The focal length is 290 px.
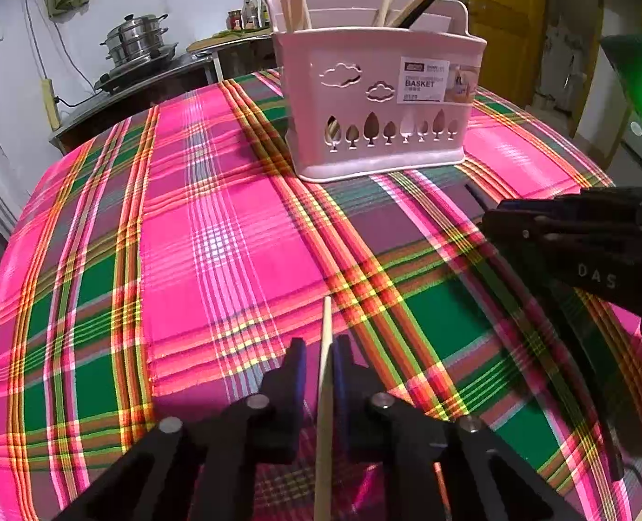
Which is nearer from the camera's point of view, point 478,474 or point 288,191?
point 478,474

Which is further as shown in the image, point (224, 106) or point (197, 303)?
point (224, 106)

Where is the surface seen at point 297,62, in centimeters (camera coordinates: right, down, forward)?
(-1.3, -11.4, 13.5)

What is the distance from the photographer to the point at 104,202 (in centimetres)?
21.8

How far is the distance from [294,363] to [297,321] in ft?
0.123

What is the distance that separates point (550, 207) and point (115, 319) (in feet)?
0.886

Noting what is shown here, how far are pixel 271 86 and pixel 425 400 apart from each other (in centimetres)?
42.6

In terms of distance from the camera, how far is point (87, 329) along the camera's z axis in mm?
134

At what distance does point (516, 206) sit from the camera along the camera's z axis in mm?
149

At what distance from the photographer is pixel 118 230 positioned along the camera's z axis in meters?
0.188

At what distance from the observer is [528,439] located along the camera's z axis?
3.42 inches

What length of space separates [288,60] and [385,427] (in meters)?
0.180

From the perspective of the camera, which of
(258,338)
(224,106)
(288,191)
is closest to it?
(258,338)

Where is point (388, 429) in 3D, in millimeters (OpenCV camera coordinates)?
(19, 46, 66)

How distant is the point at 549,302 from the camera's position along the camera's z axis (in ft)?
0.424

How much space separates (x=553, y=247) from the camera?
0.095m

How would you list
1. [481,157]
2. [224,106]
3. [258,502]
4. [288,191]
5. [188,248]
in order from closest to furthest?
[258,502]
[188,248]
[288,191]
[481,157]
[224,106]

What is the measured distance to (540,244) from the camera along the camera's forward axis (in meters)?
0.106

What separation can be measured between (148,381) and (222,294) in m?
0.063

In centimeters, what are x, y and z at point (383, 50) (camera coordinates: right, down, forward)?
(3.7, -12.5, 13.4)

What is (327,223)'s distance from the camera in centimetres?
17.3

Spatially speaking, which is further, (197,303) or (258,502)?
(197,303)

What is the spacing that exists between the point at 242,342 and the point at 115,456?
0.097m
